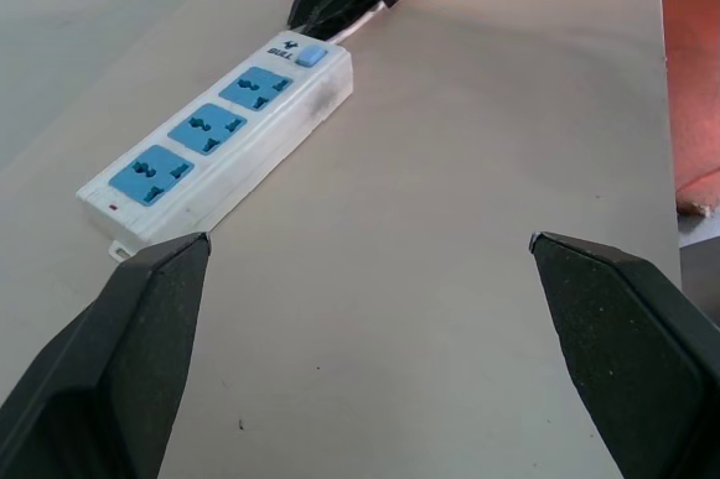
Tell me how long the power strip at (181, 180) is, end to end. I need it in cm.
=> approx. 17.7cm
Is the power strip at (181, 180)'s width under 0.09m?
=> yes
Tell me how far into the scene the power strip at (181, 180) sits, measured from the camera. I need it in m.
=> approx. 0.252m
